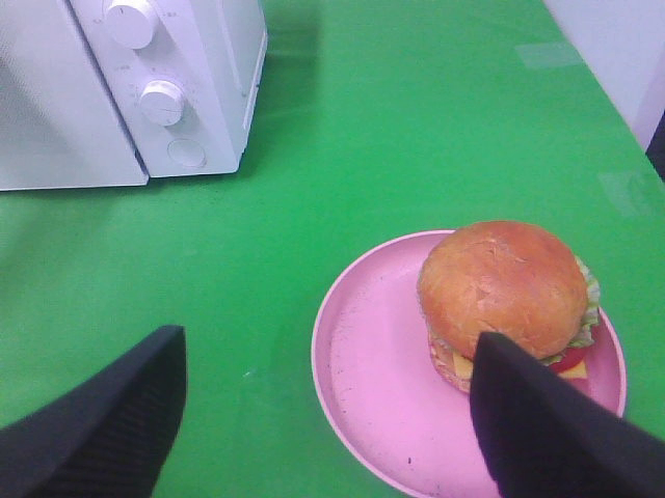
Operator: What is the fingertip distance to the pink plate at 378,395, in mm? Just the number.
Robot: 251
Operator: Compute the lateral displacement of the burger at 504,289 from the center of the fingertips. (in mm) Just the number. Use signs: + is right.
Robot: 100
